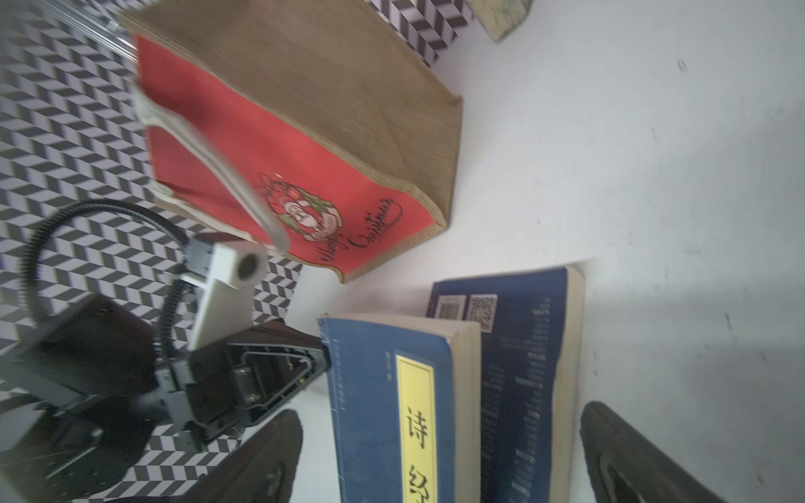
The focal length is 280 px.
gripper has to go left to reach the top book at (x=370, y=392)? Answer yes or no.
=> Yes
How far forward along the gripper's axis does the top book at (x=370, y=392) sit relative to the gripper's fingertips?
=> 0.044 m
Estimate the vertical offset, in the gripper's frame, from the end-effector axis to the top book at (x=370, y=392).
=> Down by 0.042 m
